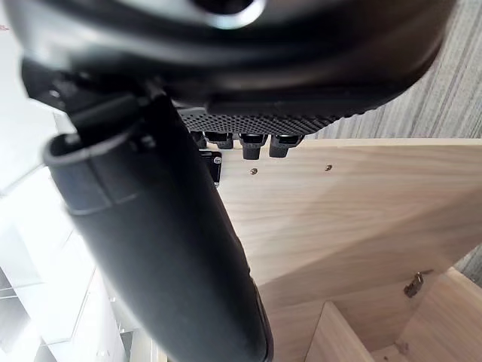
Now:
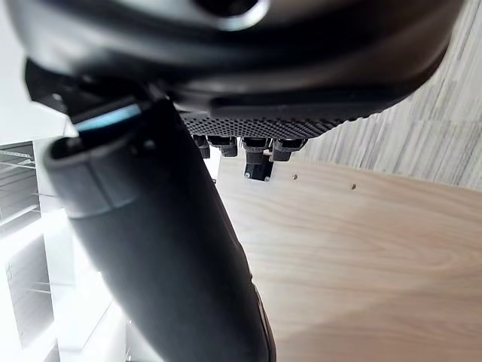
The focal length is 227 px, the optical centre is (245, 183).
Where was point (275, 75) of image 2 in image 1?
on the gripper
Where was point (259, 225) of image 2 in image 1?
hidden
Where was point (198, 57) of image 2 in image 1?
on the gripper
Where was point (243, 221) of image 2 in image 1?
hidden
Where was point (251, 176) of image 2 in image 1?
hidden
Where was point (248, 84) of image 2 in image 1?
on the gripper
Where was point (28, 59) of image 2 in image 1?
on the gripper
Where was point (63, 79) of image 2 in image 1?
on the gripper
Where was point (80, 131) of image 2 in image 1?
on the gripper
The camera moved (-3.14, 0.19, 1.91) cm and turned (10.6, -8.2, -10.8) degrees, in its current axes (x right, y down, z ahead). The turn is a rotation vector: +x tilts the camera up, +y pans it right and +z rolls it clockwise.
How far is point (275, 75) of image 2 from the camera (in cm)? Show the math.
Match in image 1: it moves with the camera, so can't triangulate
Estimated depth ≈ 5.4 cm
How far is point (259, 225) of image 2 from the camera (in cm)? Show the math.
Match in image 1: hidden, so can't triangulate
Estimated depth ≈ 36.3 cm
